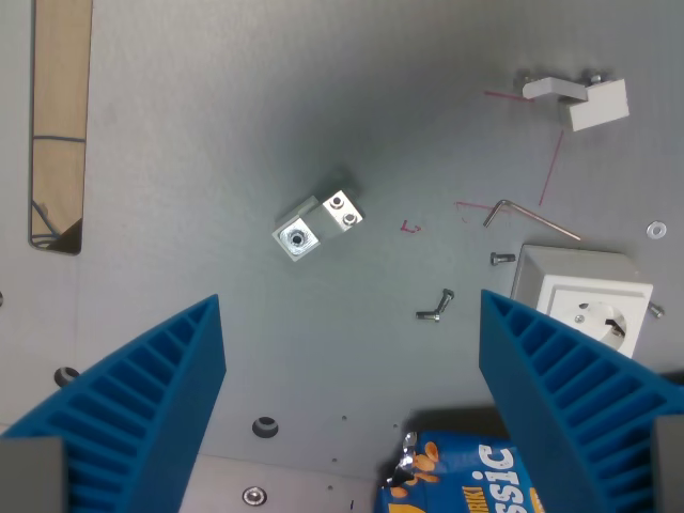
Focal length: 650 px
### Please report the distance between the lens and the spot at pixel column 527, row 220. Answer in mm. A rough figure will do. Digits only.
345

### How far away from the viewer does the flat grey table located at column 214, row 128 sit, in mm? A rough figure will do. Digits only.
323

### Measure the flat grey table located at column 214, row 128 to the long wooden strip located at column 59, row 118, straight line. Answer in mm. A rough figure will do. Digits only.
75

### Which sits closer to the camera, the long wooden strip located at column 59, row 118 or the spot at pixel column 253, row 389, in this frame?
long wooden strip located at column 59, row 118

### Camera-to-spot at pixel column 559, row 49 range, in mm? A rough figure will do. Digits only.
310

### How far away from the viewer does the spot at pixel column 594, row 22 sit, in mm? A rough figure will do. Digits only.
306

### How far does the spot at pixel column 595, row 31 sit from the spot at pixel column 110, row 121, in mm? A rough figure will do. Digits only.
236

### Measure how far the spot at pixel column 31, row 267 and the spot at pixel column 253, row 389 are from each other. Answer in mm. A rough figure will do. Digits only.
139

